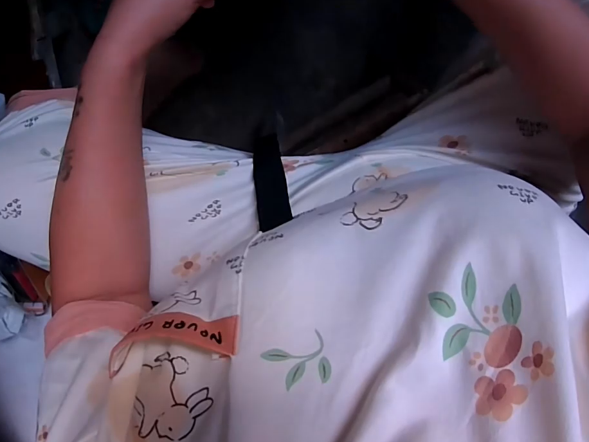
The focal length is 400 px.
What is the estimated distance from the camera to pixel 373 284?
19.9 cm

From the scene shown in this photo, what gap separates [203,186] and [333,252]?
0.627 ft

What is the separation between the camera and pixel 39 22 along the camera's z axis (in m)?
0.47

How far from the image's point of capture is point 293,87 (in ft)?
2.38

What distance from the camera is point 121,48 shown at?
23.9 cm

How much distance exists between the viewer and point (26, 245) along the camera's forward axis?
1.002 ft

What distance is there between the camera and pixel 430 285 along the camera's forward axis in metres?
0.18

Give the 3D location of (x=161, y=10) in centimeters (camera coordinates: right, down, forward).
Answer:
(-8.9, -15.3, 24.4)

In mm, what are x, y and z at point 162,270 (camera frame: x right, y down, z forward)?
(-127, 47, 369)

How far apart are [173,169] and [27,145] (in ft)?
0.47

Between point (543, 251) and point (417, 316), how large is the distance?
0.224ft

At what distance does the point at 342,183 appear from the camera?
340 millimetres

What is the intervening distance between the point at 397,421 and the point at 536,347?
6.9 centimetres

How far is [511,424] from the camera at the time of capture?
13.1cm

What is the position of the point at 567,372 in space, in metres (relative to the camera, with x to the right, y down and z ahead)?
(0.112, 0.056, 0.123)

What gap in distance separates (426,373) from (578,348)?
0.07 meters

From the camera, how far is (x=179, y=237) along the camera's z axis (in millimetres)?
367
